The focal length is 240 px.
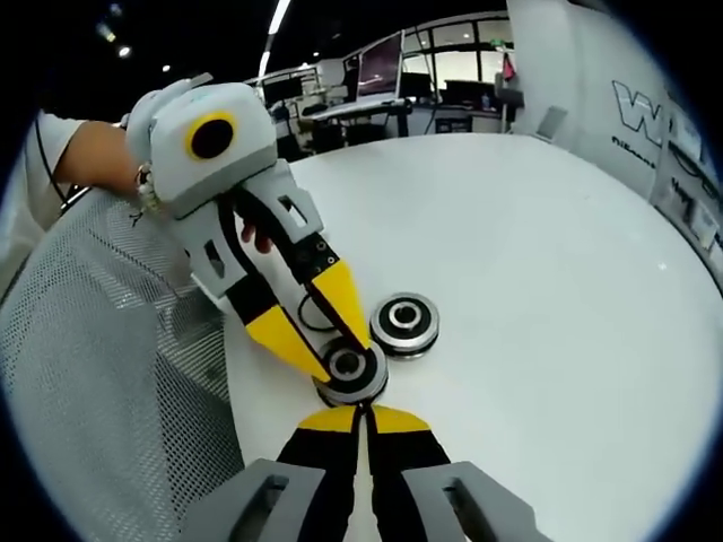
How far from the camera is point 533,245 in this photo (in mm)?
202

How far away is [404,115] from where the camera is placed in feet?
2.121

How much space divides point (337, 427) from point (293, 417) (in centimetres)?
5.7

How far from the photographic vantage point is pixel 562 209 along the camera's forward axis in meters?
0.254

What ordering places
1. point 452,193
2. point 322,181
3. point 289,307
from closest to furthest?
point 289,307
point 452,193
point 322,181

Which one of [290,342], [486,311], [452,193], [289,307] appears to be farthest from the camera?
[452,193]

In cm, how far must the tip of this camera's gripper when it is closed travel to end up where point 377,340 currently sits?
3.3

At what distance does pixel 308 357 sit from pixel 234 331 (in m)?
0.098

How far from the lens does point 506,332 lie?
0.468ft

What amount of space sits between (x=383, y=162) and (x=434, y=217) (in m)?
0.233

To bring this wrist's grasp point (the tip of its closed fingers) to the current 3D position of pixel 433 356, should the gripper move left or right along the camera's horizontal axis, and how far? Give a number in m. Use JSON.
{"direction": "right", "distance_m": 0.039}

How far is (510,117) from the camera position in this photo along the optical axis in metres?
1.559

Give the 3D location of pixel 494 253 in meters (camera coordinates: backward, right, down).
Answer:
(-0.199, 0.122, -0.032)

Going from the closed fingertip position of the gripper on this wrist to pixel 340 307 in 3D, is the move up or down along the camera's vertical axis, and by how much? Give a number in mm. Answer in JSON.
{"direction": "up", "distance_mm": 51}

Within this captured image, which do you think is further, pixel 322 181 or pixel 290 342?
pixel 322 181

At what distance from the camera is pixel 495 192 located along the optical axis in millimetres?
291

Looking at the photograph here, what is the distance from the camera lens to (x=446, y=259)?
200 mm

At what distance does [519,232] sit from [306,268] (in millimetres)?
230

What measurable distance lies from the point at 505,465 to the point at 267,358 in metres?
0.165

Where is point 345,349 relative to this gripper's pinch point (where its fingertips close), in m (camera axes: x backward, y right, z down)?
(-0.003, -0.015, -0.027)

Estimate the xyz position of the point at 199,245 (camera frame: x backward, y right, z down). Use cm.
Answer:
(-10.7, -9.0, -2.3)

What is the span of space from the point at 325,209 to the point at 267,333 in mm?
220

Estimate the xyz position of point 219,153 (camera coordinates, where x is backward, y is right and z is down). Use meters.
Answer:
(-0.083, -0.068, -0.063)

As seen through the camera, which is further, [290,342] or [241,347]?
[241,347]

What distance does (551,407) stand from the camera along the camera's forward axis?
99 millimetres

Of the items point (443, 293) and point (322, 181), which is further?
point (322, 181)

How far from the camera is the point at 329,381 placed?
0.117 metres
